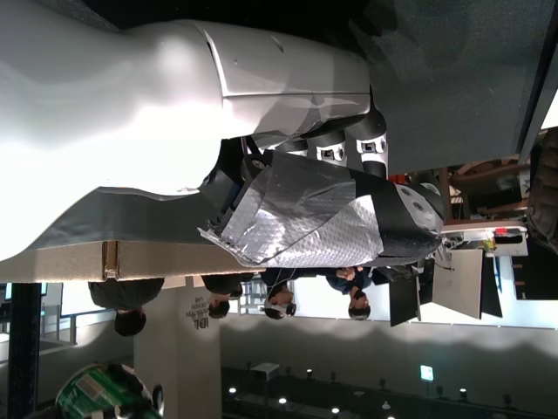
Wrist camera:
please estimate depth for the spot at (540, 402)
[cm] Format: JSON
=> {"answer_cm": 307.5}
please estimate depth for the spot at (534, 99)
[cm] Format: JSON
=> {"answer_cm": 18.3}
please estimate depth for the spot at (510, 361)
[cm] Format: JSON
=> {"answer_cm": 324.6}
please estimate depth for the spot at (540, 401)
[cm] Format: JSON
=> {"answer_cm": 307.9}
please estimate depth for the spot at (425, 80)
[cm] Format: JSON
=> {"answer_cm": 16.4}
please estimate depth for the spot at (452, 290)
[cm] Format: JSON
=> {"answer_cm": 162.8}
